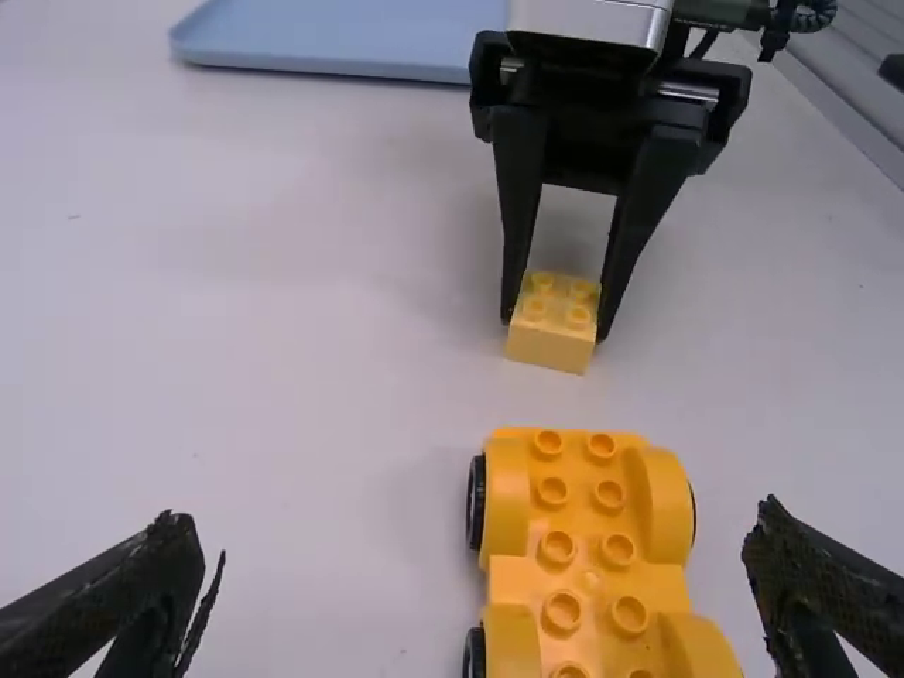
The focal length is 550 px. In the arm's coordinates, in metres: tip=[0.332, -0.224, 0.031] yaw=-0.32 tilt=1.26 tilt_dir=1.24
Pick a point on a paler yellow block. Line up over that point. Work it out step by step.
Paler yellow block: at (554, 318)
Spot straight below the gripper: (463, 637)
Offset right in the picture ~ 0.036 m
Offset up in the picture ~ 0.114 m
Picture right, in the arm's axes = (cos(yaw), sin(yaw)) = (cos(-0.32), sin(-0.32)) = (0.949, -0.315)
Picture up, in the arm's axes = (-sin(yaw), cos(yaw)) = (0.315, 0.949)
Move = offset right * picture right + offset up * picture up = 0.036 * (0.949, -0.315) + 0.114 * (0.315, 0.949) = (0.070, 0.097) m
Target = tip + move = (0.332, -0.224) + (0.070, 0.097) = (0.402, -0.127) m
Distance to move = sqrt(0.070**2 + 0.097**2) = 0.120 m
Lined up to begin with (within 0.02 m)? 0.120 >= 0.02, so no
